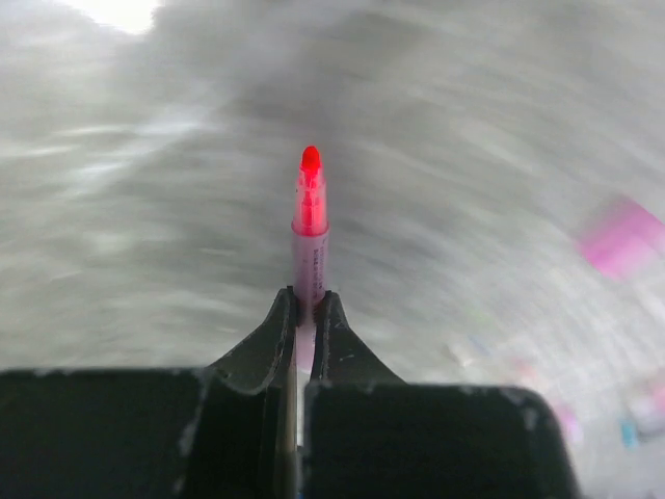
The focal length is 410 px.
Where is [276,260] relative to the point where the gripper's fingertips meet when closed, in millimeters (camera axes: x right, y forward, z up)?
(-14, 2, 15)

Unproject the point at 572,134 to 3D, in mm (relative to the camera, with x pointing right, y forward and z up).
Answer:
(81, 136, 40)

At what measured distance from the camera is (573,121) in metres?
0.133

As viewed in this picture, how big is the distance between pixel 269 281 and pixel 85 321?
0.241ft

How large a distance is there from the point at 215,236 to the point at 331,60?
0.225 feet

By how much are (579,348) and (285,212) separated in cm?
19.9

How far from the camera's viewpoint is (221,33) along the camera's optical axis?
0.100 metres

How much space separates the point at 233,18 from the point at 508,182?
4.10 inches

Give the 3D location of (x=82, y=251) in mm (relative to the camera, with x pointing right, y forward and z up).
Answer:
(-83, 135, 0)

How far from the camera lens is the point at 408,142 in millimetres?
128

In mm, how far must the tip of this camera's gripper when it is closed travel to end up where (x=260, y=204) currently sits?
41

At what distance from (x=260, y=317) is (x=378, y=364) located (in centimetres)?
9.9

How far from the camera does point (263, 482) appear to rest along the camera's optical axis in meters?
0.064

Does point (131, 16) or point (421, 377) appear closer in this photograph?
point (131, 16)

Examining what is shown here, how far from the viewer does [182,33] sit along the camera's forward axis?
9.8cm

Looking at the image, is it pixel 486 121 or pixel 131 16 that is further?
pixel 486 121

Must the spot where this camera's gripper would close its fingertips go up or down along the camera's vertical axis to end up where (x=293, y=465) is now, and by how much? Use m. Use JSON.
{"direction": "down", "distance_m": 0.022}

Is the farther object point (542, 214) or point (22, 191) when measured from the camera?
point (542, 214)

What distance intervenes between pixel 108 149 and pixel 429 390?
11.5 centimetres

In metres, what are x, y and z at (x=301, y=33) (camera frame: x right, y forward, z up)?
(-0.007, 0.103, 0.055)

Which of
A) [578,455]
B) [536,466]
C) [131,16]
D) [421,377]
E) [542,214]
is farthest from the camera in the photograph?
[578,455]

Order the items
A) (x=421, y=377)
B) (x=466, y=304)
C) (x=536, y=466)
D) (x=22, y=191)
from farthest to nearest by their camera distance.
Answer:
(x=421, y=377) → (x=466, y=304) → (x=22, y=191) → (x=536, y=466)

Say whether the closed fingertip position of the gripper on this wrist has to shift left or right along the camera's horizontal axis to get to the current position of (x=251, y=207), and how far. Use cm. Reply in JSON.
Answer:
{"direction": "left", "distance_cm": 2.0}

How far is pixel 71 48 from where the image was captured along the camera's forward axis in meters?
0.096

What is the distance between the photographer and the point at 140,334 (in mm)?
167

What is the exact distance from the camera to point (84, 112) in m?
0.107

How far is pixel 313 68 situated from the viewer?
109 mm
